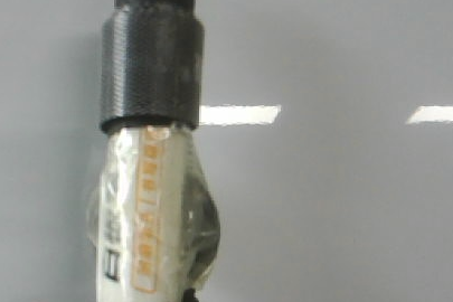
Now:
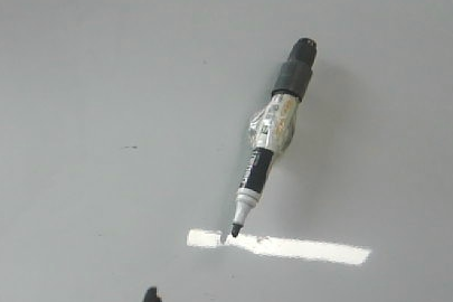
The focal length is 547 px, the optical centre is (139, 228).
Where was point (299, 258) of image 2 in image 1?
out of view
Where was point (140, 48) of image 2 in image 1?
out of view
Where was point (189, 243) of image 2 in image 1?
out of view
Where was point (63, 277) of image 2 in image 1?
out of view
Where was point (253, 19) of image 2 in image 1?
out of view
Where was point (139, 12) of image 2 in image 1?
out of view
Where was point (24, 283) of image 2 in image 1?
out of view
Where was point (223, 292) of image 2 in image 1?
out of view
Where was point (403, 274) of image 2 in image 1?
out of view
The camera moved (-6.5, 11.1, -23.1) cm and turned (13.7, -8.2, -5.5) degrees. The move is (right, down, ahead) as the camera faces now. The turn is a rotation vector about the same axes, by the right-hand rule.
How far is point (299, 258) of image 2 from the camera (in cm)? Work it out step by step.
Match in image 1: out of view, so can't triangulate
Depth ≈ 36.3 cm
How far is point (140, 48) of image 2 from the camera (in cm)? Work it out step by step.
Match in image 1: out of view, so can't triangulate
Depth ≈ 37.7 cm
